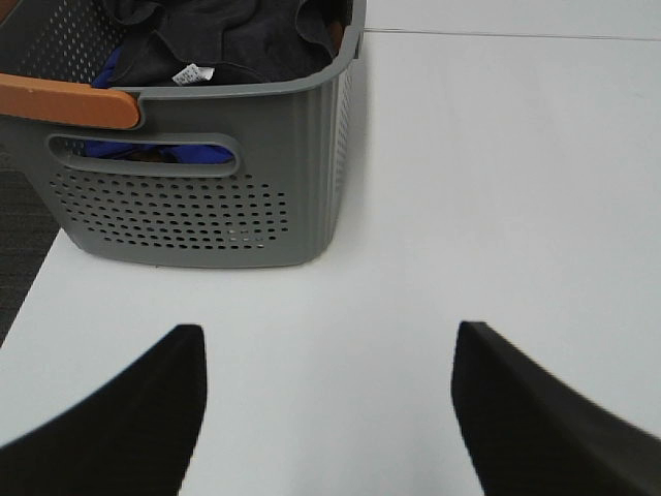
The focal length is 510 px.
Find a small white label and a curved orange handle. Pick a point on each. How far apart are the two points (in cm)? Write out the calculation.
Small white label: at (191, 73), depth: about 46.5 cm
Curved orange handle: at (67, 103), depth: about 29.1 cm
Gap in the image plane: about 7.3 cm
Depth gap = 46.5 - 29.1 = 17.4 cm
Distance = sqrt(gap in the image plane^2 + depth gap^2) = sqrt(7.3^2 + 17.4^2) = 18.9 cm
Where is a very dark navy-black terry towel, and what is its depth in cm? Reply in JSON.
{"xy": [237, 41], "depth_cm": 50.8}
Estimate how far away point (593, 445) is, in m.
0.071
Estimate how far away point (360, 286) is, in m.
0.423
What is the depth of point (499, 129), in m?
0.559
